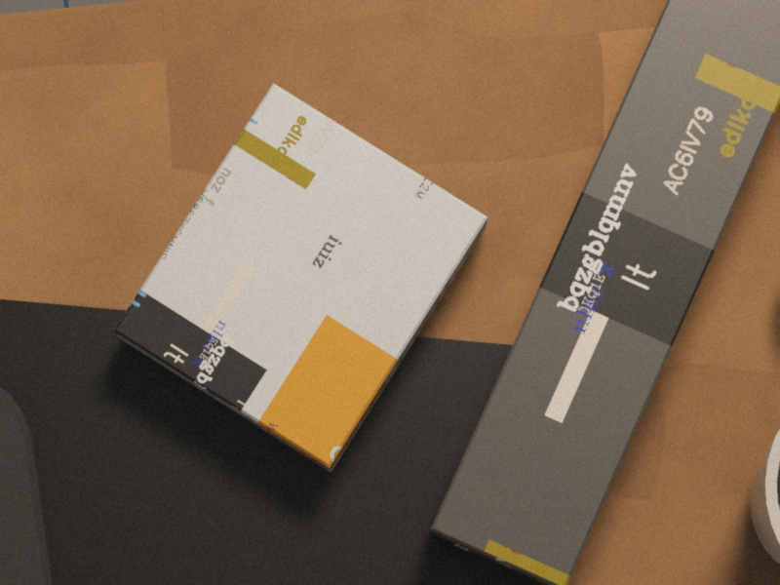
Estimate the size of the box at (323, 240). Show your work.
Physical size ≈ 8.8 cm
Endpoints: (221, 402), (381, 150)
Size in the image = √((381 - 221)² + (402 - 150)²) = 299 px
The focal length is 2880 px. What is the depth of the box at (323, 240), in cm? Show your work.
Distance = focal length × physical size / size in the image = 2880 × 8.8 / 299 = 84.8 cm
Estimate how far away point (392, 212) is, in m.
0.849
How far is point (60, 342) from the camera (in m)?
0.873
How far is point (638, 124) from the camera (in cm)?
84.0
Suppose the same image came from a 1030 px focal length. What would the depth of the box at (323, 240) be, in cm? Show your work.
Distance = focal length × physical size / size in the image = 1030 × 8.8 / 299 = 30.3 cm
